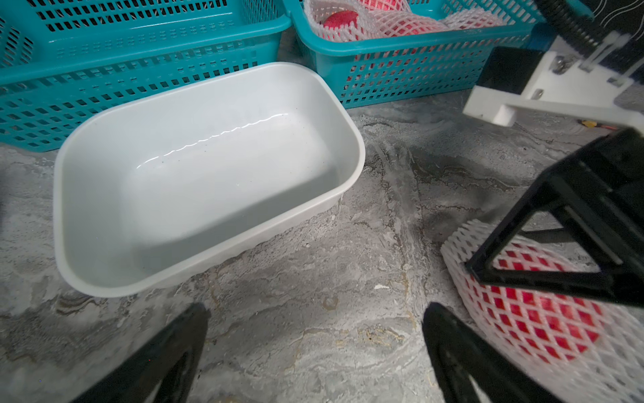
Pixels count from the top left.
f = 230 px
### Want the teal basket seen at 86,72 closer to the image centre? Push it from which side, right or left?
left

### Facing the lens head-on, would the teal basket seen at 86,72 be off to your right or left?
right

